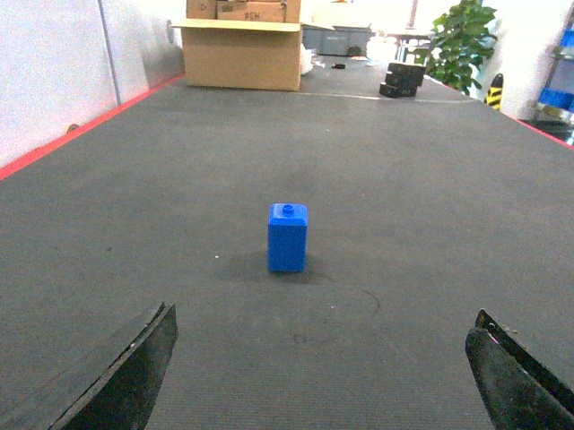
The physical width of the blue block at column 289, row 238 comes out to 4.5cm.
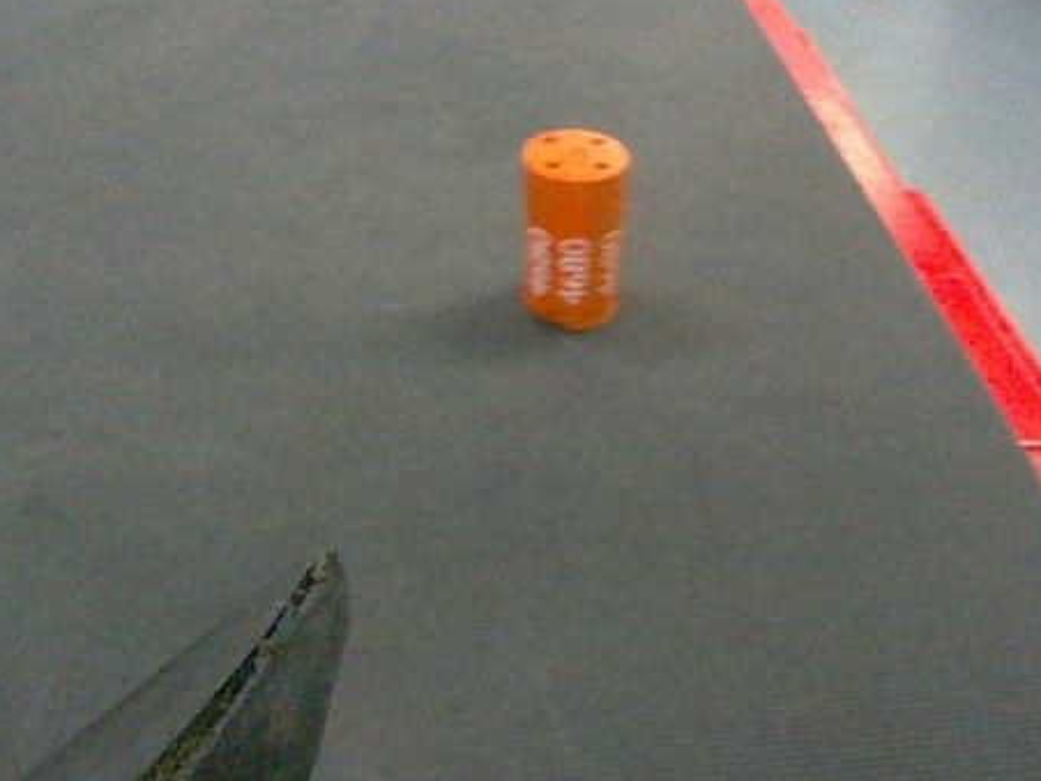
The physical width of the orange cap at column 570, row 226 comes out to 4.3cm.
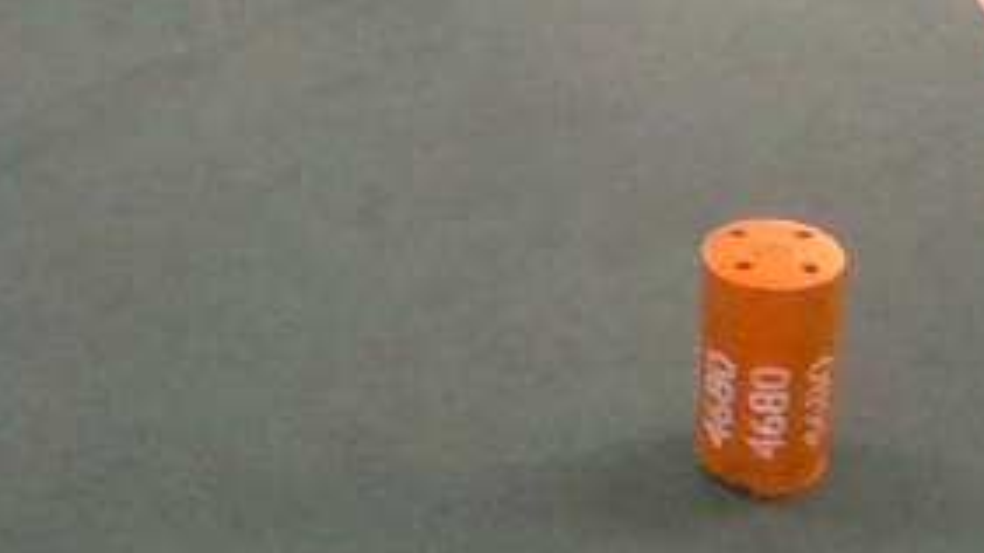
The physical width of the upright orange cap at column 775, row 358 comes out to 4.3cm.
